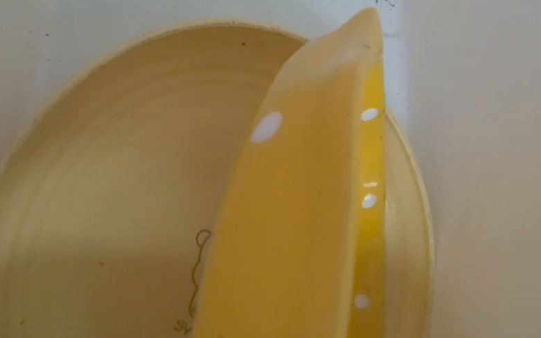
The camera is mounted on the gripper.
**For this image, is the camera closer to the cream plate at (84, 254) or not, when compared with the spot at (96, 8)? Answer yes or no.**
yes

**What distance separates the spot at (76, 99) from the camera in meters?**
approx. 0.162 m

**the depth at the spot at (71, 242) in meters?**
approx. 0.174 m

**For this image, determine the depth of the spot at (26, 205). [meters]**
approx. 0.162 m

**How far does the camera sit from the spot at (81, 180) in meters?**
approx. 0.173 m

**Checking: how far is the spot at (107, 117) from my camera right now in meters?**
approx. 0.172 m

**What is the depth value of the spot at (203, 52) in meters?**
approx. 0.182 m

